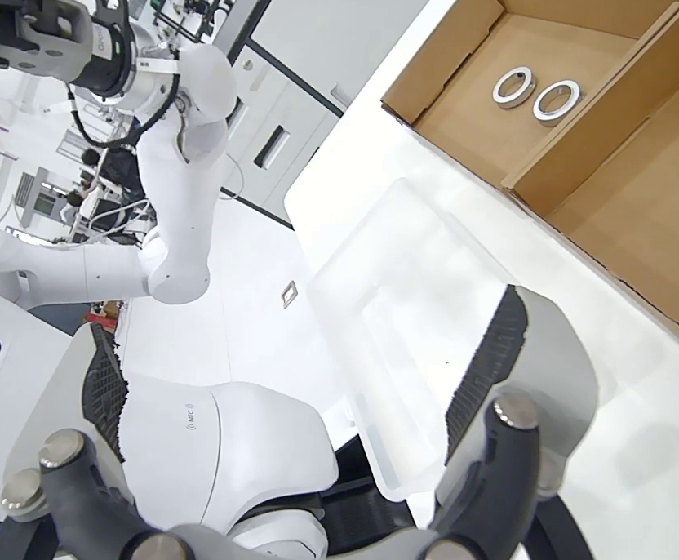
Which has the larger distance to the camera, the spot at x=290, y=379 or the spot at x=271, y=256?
the spot at x=271, y=256
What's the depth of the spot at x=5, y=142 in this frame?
529.7 cm
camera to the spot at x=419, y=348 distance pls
48.3 cm
